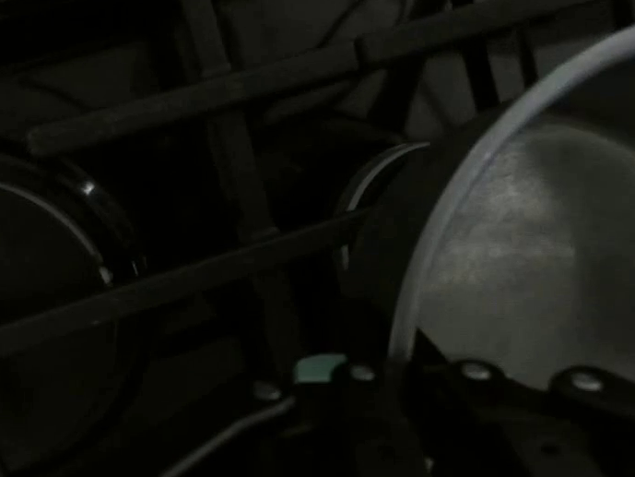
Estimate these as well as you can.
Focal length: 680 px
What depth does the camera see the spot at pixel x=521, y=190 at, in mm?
215
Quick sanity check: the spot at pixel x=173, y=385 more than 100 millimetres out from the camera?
Yes
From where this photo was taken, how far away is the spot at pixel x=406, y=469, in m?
0.09
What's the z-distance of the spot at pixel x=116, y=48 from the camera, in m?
0.24
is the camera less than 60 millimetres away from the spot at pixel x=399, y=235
No
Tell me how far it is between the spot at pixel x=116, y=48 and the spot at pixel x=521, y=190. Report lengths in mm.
147
